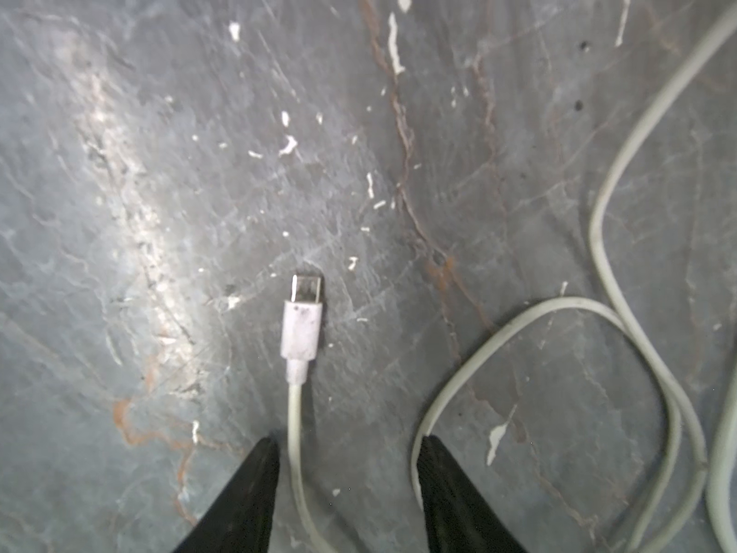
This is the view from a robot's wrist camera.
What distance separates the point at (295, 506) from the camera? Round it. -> approx. 10 centimetres
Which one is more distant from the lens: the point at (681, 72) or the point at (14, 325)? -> the point at (681, 72)
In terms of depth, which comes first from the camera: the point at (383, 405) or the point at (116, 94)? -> the point at (116, 94)
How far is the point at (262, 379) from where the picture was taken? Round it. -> approx. 9 centimetres
